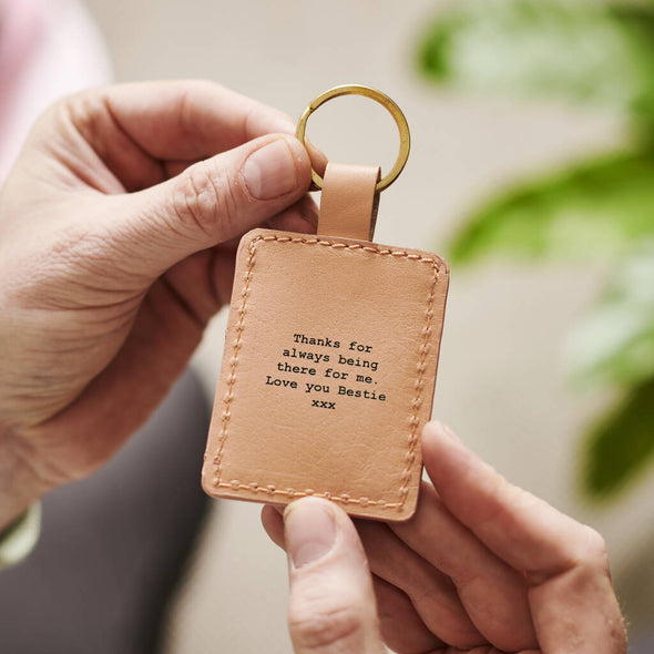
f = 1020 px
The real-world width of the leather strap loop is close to 1.5 cm.
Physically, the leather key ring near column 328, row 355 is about 10.5 cm in length.
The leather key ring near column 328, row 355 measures 5.4 cm across.
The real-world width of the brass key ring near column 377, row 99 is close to 2.9 cm.
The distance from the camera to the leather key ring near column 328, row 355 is 26.0 cm.
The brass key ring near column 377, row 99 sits 26.6 cm from the camera.
